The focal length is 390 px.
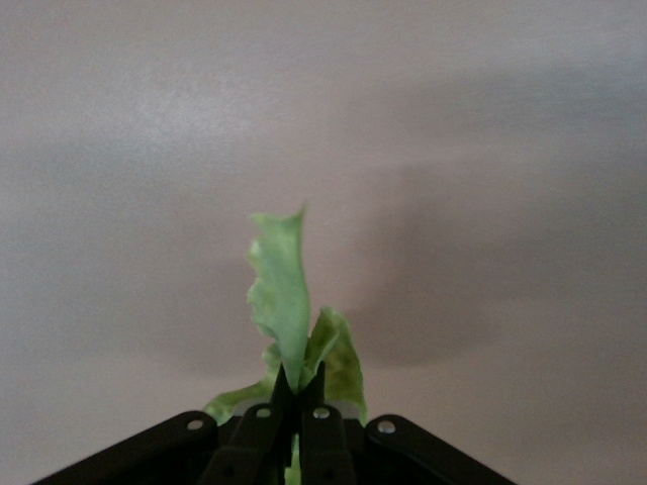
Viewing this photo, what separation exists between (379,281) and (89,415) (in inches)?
10.13

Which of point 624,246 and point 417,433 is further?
point 624,246

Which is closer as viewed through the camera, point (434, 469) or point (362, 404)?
point (434, 469)

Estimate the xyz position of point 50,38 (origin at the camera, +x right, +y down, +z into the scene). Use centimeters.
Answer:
(-15.8, -11.9, 22.3)

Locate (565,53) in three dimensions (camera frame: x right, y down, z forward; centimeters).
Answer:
(12.4, -10.0, 20.1)

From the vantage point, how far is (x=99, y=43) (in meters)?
0.22

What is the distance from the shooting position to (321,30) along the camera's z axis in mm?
208

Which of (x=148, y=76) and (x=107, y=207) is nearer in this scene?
(x=148, y=76)

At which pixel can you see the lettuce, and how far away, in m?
(299, 333), 0.139 m

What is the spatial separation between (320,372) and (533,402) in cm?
19.7

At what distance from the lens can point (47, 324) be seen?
0.29 meters

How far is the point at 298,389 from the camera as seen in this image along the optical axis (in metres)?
0.14

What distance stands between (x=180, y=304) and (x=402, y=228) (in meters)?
0.16

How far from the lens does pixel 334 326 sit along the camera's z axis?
14.7 cm

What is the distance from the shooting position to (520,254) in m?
0.24

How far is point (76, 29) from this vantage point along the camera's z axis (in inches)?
8.65

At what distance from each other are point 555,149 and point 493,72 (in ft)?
0.18

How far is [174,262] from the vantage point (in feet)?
0.85
